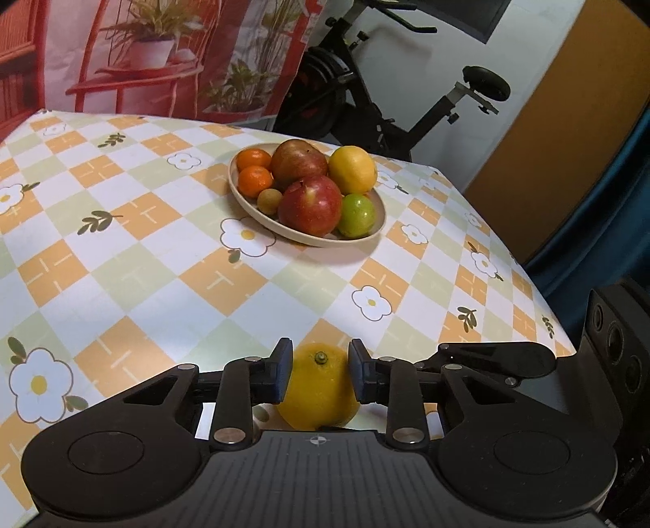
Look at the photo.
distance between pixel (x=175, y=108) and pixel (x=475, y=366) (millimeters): 1030
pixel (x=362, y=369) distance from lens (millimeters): 115
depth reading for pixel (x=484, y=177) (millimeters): 817
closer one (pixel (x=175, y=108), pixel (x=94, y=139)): pixel (x=94, y=139)
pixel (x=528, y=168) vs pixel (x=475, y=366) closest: pixel (x=475, y=366)
